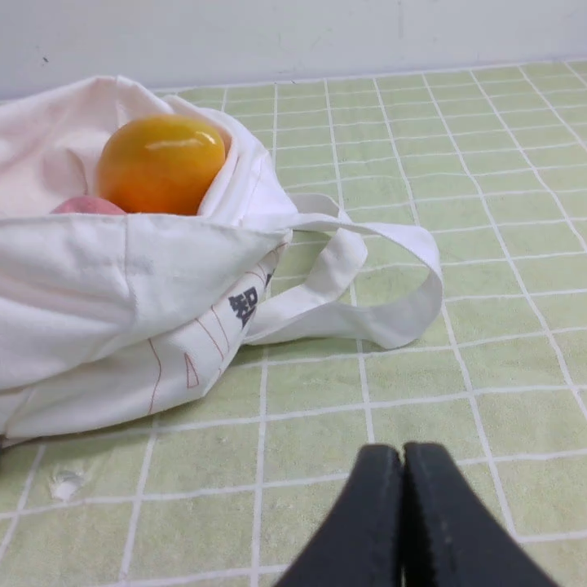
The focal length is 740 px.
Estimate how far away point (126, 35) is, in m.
0.713
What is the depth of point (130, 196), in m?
0.366
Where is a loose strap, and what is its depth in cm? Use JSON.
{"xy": [363, 286], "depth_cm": 42.0}
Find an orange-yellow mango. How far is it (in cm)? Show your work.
Location: (161, 164)
Endpoints: (99, 160), (222, 166)
Size in the image = √((222 − 99)² + (166 − 160)²) = 123 px
True size ≈ 6.1 cm
Distance = focal length × true size ÷ size in the image = 740 × 6.1 ÷ 123 = 36.7 cm
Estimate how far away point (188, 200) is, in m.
0.368
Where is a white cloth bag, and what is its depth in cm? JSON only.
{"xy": [43, 318], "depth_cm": 27.8}
